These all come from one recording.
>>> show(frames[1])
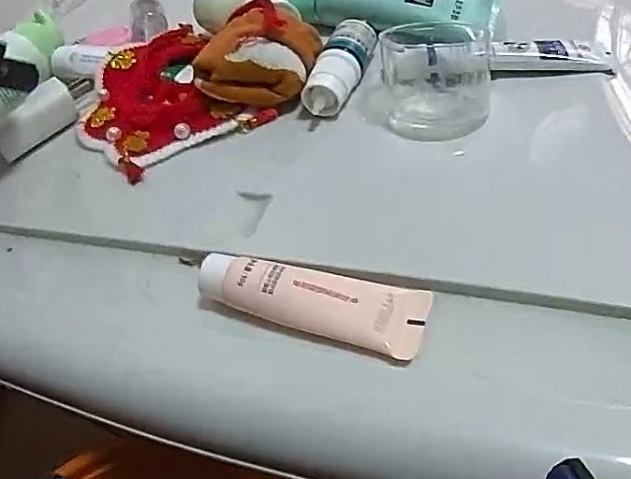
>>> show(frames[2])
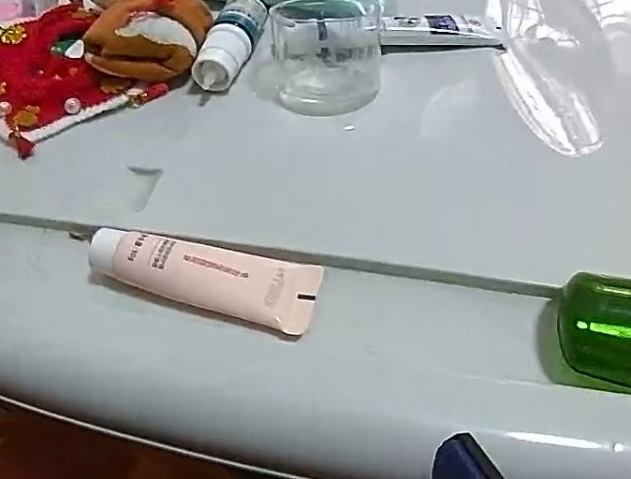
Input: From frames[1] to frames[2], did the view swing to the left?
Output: No
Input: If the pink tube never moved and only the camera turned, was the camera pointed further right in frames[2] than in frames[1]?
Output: Yes
